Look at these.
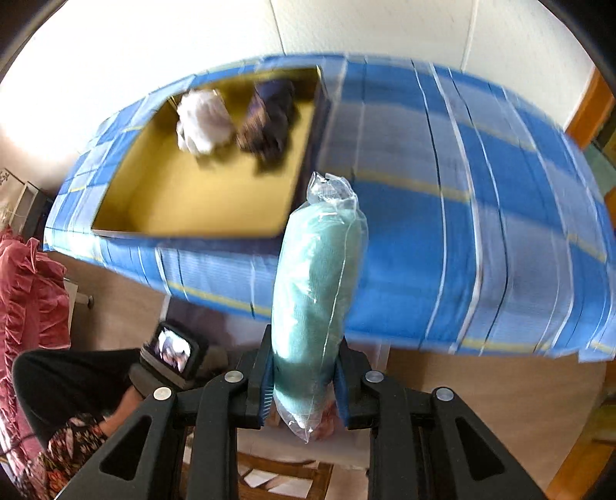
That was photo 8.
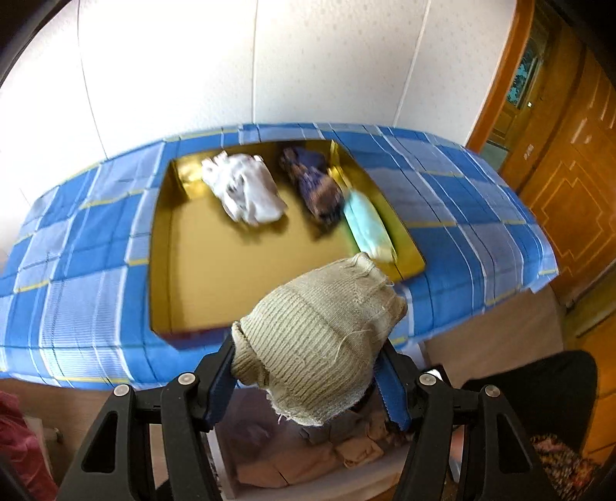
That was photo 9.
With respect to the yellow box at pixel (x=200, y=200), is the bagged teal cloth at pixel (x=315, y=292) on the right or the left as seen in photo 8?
right
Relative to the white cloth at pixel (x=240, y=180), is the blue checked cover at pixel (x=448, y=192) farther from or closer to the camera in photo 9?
farther
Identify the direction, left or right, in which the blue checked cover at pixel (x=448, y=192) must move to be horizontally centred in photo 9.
left
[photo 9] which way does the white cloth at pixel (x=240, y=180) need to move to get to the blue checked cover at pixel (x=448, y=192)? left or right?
right
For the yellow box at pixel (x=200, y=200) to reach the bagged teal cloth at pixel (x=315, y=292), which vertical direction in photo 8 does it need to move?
down
